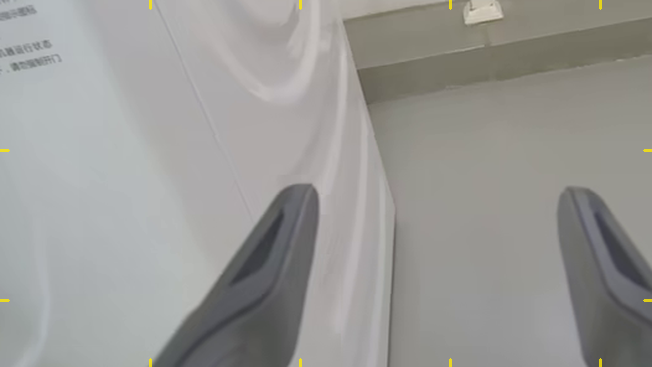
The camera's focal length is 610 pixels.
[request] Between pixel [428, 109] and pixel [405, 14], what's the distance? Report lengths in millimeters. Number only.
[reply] 287
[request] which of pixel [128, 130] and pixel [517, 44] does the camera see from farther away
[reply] pixel [517, 44]
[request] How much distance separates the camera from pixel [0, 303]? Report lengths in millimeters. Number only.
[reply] 374
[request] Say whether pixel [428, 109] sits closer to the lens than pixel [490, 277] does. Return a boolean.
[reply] False
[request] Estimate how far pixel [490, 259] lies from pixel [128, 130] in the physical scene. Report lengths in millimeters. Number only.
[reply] 552
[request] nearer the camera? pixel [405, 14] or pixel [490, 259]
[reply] pixel [490, 259]
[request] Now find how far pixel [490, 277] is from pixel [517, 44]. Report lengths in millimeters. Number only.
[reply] 507
